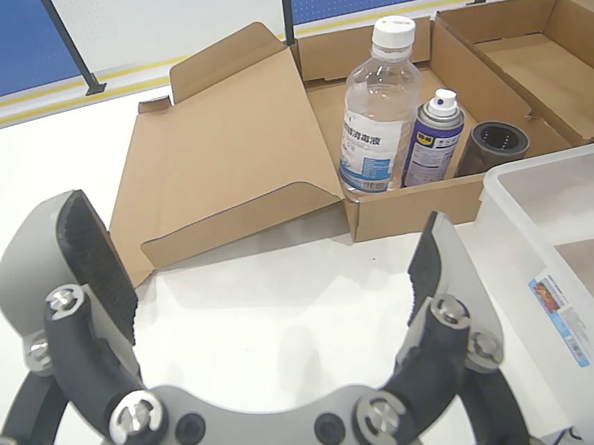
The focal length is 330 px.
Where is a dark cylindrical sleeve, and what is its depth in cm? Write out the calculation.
Location: (491, 147)
Opposite edges: (462, 154), (524, 132)
Size in pixels = √((524 − 462)² + (154 − 132)²) = 66 px
Actual size ≈ 5.9 cm
Distance from the camera = focal length × actual size / size in pixels = 330 × 5.9 / 66 = 29.5 cm
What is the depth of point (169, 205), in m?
0.395
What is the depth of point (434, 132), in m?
0.302
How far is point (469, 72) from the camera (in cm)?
41.9
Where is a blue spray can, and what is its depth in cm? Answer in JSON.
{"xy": [432, 138], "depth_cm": 30.6}
